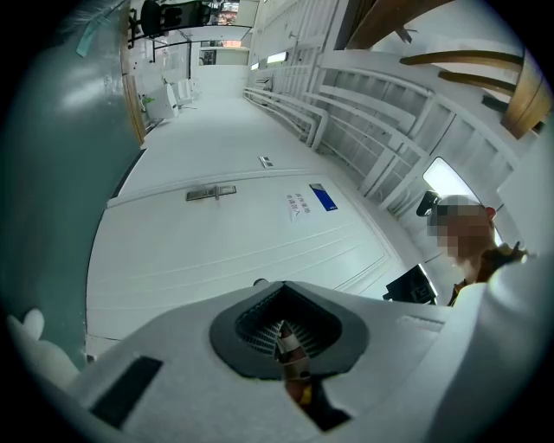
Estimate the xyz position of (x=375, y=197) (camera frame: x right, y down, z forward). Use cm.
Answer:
(106.5, -25.0, 123.5)

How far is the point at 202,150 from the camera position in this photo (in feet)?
3.840

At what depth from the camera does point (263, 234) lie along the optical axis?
727 mm

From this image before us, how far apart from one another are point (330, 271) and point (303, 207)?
0.458 m

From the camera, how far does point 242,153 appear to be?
123.9 centimetres

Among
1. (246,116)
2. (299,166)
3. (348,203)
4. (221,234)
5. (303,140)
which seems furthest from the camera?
(246,116)

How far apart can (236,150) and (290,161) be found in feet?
1.907

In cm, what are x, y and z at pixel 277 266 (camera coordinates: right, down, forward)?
(-0.4, 23.4, 63.4)

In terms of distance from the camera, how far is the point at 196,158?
1068 mm

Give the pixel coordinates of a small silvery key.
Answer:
(287,344)

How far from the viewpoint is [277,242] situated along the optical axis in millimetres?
712

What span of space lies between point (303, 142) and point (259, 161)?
994mm

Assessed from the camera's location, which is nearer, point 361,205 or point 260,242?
point 260,242

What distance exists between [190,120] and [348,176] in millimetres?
2774

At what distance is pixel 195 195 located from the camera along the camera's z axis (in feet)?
2.577

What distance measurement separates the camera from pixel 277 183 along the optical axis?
100.1 centimetres

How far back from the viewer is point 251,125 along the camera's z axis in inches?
73.39

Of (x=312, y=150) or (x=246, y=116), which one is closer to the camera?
(x=312, y=150)
